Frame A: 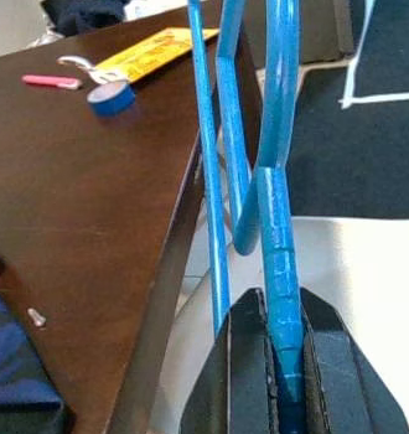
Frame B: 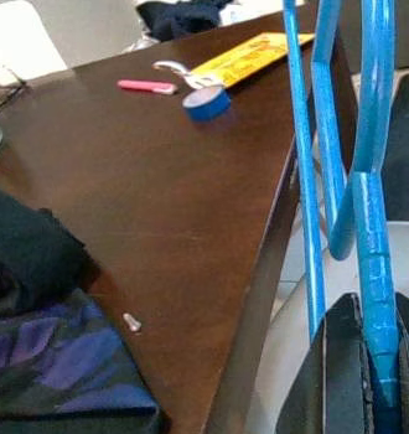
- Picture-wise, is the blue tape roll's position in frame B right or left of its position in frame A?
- right
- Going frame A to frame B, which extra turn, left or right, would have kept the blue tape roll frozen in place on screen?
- right
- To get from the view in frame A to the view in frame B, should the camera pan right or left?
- left
